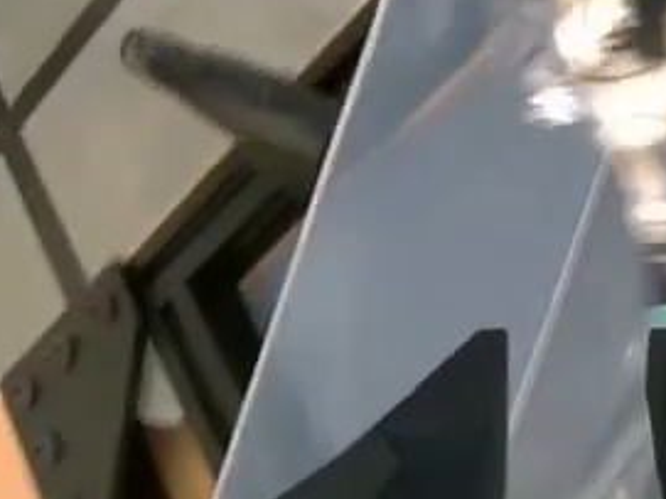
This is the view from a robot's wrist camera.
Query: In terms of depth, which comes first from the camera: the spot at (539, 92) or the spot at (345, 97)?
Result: spot at (539, 92)
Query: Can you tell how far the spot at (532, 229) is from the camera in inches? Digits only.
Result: 6.5
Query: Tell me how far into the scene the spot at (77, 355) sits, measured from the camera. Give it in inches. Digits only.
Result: 9.3
